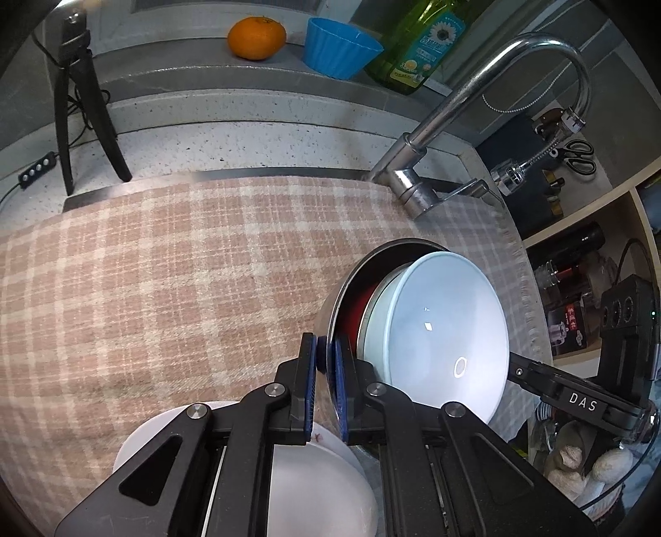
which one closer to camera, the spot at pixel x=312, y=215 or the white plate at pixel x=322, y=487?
white plate at pixel x=322, y=487
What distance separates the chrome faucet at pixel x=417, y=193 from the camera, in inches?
10.6
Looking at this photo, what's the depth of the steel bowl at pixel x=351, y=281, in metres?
0.131
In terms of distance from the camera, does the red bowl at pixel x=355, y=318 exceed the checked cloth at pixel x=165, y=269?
No.
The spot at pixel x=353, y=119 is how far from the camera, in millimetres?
355
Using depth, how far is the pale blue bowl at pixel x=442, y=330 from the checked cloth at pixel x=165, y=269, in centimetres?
20.8
